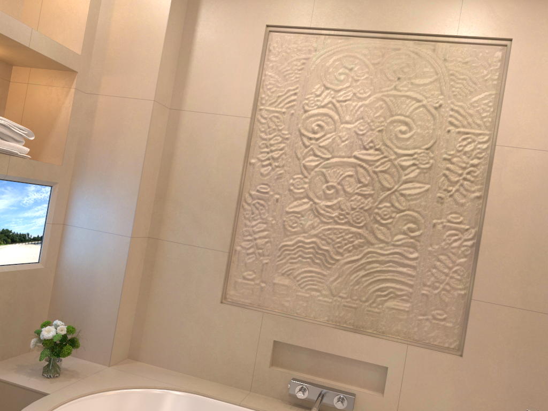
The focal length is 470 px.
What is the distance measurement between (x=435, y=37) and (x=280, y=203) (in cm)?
99

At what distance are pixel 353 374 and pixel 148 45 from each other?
1764 mm

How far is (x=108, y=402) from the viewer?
193 centimetres

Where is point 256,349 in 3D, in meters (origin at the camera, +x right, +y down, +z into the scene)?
(-0.08, 0.65, 2.15)

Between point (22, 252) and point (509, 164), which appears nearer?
point (509, 164)

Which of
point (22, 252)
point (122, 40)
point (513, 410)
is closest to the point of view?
point (513, 410)

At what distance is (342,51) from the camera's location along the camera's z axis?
2160 mm

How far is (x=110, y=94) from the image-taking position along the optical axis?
2252 mm

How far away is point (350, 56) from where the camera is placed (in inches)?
84.6

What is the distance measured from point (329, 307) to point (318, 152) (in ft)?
2.29

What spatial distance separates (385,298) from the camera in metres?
2.05

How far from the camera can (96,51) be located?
7.50 ft

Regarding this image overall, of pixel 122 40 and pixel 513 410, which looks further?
pixel 122 40

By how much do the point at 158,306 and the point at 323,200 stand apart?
3.10 ft

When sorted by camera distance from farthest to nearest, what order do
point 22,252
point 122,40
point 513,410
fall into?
point 122,40 → point 22,252 → point 513,410

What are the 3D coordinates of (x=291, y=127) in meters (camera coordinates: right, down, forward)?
(0.08, -0.36, 2.20)

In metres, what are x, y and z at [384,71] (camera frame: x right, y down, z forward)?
(0.49, -0.59, 2.11)

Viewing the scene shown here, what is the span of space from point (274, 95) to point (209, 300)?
101cm

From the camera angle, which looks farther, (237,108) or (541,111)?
(237,108)

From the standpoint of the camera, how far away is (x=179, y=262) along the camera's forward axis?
7.47 feet

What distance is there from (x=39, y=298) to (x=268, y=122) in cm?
134

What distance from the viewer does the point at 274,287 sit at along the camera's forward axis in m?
2.18

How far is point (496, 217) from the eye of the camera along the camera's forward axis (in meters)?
1.93
